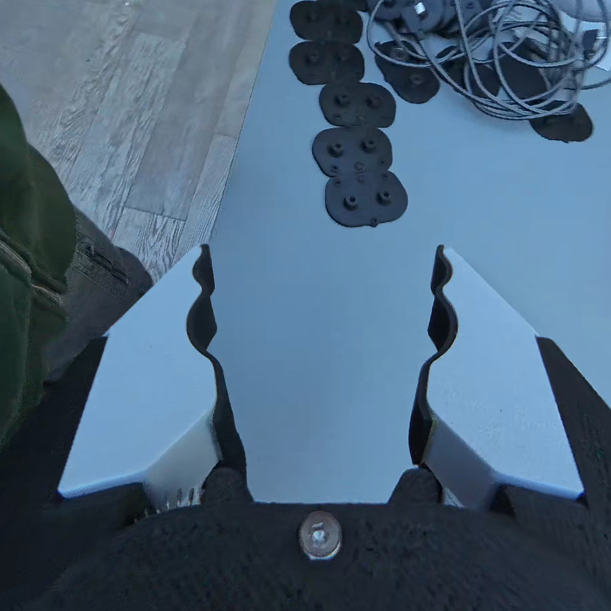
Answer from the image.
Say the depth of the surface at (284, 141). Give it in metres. About 0.306 m.
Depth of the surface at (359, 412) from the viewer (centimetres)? It's about 27.0 cm away.
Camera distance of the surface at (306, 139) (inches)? Roughly 12.2 in.
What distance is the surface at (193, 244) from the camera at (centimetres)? It's 104.1 cm away.
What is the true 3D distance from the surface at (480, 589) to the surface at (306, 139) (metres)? Close to 0.319 m.
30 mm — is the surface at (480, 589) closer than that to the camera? no
